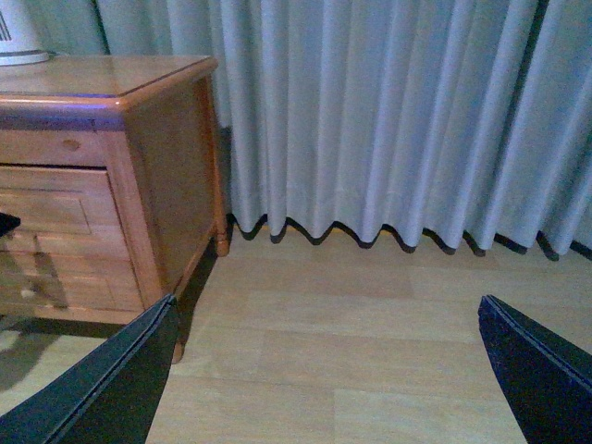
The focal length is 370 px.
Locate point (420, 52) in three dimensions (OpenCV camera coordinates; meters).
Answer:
(0.274, -0.385, 0.808)

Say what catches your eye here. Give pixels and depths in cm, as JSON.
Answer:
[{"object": "white appliance", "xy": [18, 42], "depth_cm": 66.5}]

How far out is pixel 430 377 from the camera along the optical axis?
0.696m

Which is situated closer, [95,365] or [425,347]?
[95,365]

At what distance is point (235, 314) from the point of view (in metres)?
0.834

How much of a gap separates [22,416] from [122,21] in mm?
957

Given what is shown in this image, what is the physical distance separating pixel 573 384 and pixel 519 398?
1.7cm

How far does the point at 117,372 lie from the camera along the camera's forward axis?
0.237 ft

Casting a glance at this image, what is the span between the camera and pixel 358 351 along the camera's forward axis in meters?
0.750

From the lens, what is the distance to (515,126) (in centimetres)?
82.8

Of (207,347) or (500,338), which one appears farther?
(207,347)

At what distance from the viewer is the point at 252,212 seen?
3.486 feet

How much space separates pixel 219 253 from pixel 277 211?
199mm

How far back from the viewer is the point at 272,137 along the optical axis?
36.05 inches

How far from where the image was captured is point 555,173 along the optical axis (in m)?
0.874

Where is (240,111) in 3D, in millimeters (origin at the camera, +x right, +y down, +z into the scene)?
(-134, -278, 889)

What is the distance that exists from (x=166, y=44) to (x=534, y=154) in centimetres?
93.6

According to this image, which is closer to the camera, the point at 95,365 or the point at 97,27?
the point at 95,365
